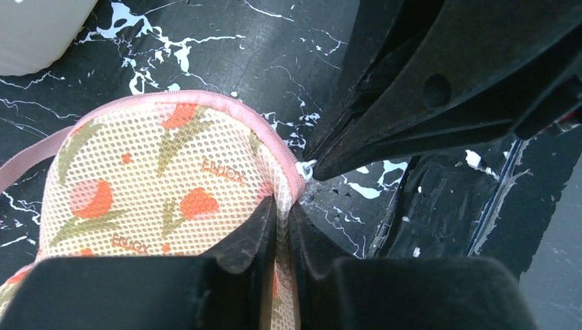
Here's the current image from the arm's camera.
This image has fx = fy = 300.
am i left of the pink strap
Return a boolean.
false
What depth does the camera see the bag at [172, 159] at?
5.9 in
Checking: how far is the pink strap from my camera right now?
7.9 in
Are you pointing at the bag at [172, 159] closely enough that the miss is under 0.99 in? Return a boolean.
false
